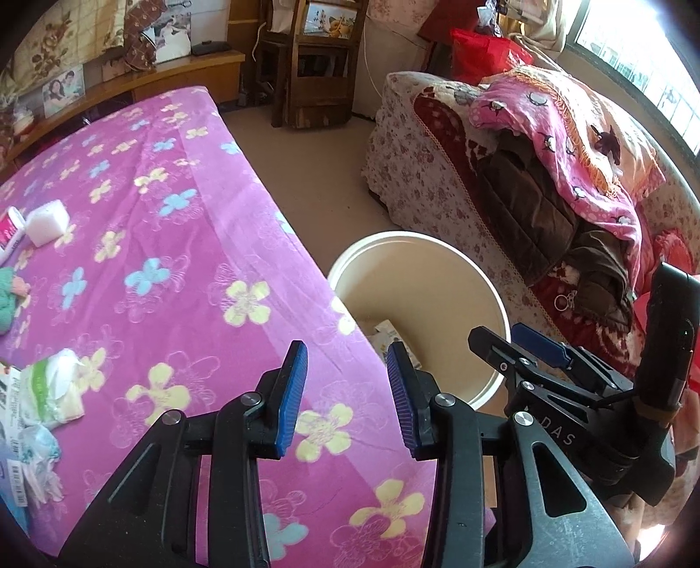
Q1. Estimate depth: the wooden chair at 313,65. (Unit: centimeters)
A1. Around 108.2 centimeters.

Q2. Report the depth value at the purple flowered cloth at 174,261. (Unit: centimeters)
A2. That's 19.5 centimeters.

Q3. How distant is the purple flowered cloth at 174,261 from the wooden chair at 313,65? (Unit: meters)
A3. 1.462 meters

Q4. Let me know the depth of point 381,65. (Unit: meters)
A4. Depth: 1.087 meters.

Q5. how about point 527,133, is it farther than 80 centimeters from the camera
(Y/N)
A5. N

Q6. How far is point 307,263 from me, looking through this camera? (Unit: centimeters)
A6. 22.3 centimeters.

